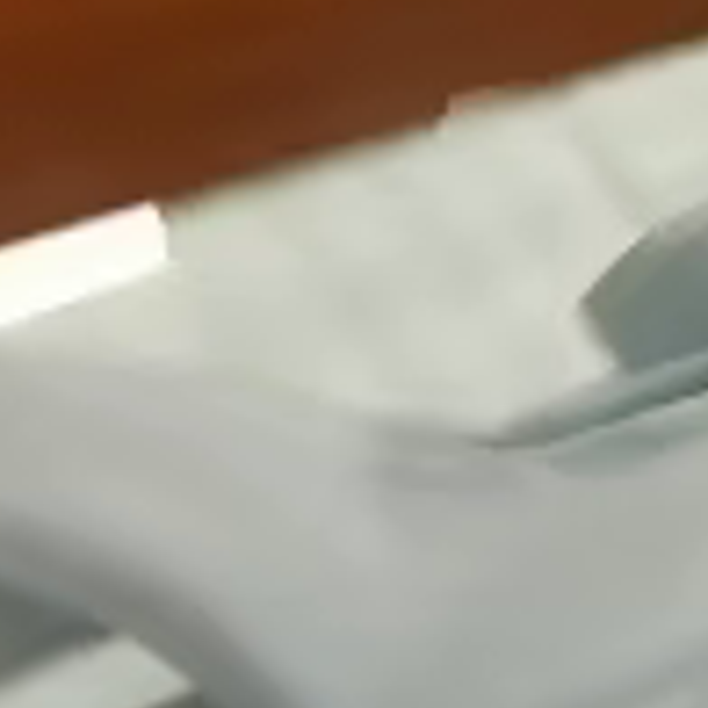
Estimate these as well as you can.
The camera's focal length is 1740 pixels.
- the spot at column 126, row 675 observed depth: 27 inches
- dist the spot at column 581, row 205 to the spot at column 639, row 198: 2 inches
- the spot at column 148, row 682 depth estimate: 27 inches
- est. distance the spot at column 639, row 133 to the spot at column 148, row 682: 21 inches
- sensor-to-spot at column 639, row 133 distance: 43 inches
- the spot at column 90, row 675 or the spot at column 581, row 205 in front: the spot at column 90, row 675
